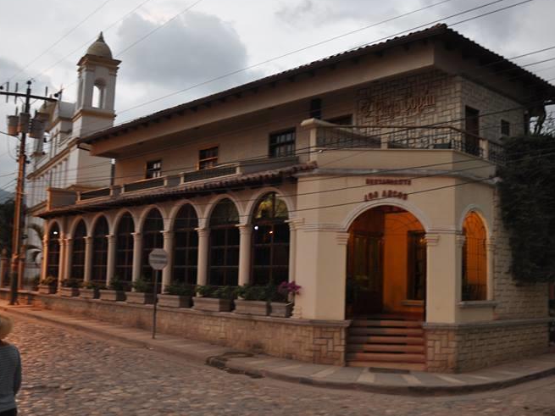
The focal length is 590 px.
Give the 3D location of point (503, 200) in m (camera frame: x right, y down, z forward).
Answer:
(6.28, -0.21, 15.81)

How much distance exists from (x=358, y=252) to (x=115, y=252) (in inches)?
464

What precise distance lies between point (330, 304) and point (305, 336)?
99cm

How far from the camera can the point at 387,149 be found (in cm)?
1429

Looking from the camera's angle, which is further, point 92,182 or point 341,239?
point 92,182

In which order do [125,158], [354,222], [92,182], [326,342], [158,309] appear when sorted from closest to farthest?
[326,342], [354,222], [158,309], [125,158], [92,182]

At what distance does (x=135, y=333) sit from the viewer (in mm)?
19456

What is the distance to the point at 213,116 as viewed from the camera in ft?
70.2

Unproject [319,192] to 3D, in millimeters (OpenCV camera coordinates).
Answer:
(1059, -380, 14522)

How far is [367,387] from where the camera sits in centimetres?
1153

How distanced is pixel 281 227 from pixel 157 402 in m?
7.35

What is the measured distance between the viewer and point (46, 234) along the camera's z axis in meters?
30.1

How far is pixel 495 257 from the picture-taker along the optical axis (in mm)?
15555

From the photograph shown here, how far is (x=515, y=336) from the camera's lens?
1524cm

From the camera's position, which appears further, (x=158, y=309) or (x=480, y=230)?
(x=158, y=309)

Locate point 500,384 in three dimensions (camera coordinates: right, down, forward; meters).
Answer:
(4.70, 3.73, 12.05)

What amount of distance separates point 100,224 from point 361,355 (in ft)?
50.5

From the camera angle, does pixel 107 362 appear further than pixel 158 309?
No

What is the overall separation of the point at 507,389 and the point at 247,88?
12.1 m

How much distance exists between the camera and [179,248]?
20745 millimetres

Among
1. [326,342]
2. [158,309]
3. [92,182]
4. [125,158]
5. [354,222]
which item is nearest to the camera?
[326,342]

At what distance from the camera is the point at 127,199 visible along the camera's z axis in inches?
879

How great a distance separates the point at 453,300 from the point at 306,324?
3559 mm
